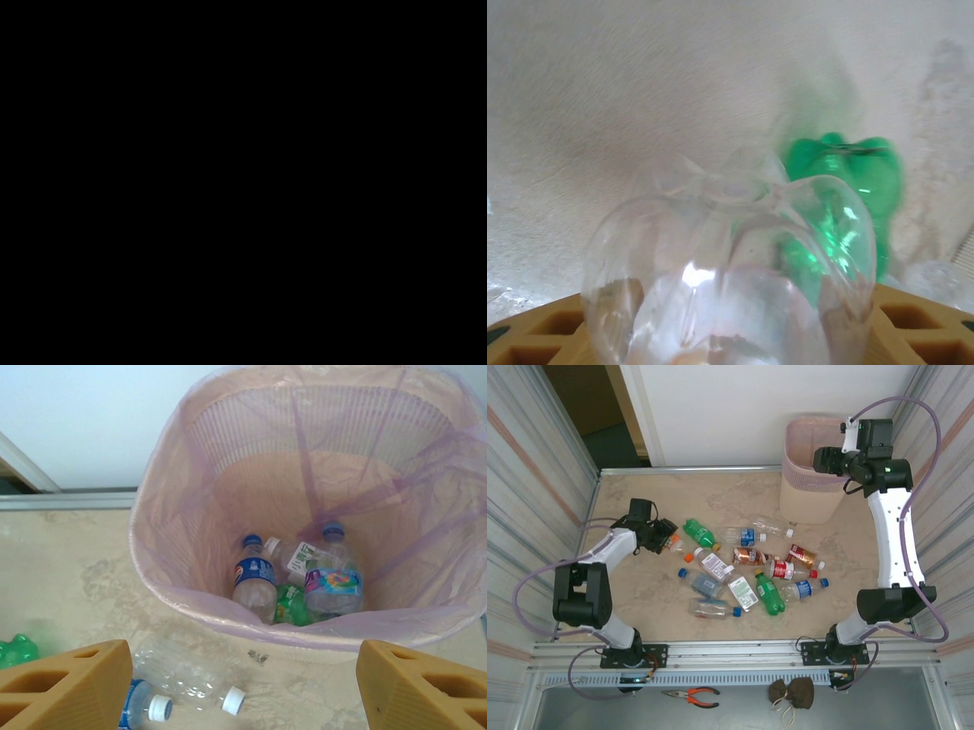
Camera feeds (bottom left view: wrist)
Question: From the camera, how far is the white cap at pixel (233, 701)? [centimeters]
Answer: The white cap at pixel (233, 701) sits about 38.3 cm away.

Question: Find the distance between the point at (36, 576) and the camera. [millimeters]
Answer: The point at (36, 576) sits about 573 mm away.

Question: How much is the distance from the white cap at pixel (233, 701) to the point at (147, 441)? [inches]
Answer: They're about 19.1 in apart.

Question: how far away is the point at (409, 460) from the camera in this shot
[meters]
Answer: 0.288 m, roughly.

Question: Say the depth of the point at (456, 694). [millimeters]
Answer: The point at (456, 694) sits about 71 mm away.

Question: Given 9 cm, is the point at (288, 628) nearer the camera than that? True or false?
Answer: False

